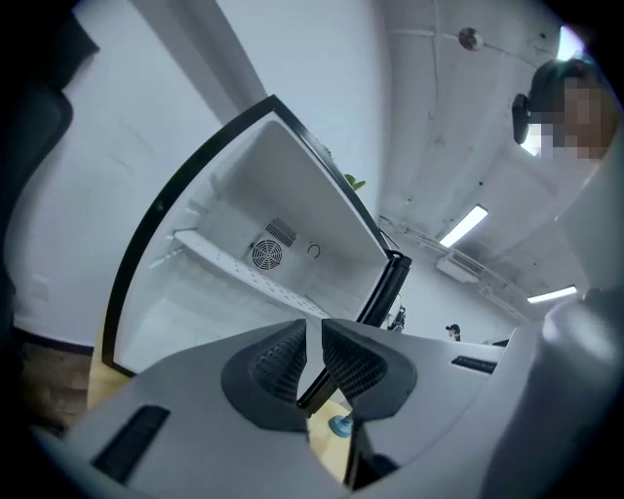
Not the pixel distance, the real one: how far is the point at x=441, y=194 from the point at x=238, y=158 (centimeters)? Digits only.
244.5
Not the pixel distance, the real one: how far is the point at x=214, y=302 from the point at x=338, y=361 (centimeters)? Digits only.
36.6
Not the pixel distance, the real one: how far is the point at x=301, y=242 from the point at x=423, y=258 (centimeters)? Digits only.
326.2
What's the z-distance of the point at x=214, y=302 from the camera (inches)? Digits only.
12.7
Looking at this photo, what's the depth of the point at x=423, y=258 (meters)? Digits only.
2.662
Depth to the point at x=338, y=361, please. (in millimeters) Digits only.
82
